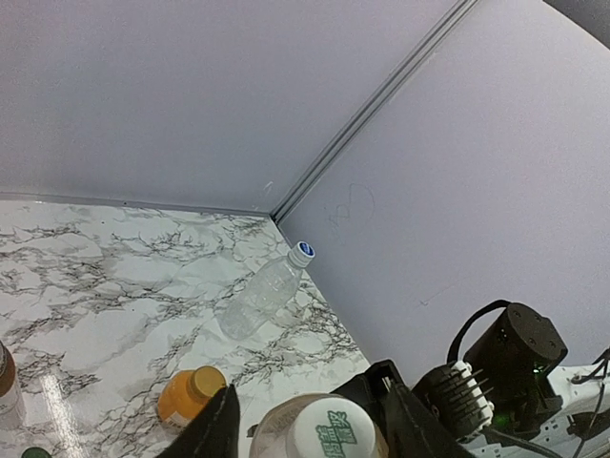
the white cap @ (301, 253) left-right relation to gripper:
left
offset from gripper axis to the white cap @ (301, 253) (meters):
left 0.015 / down 0.119
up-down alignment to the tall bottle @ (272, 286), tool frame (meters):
down 0.169
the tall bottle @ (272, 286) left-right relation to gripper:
left
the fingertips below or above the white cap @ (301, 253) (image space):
below
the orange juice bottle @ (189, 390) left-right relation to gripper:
left
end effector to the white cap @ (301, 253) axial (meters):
0.328
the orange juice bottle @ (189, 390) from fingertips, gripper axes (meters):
left 0.132 / down 0.191 / forward 0.142
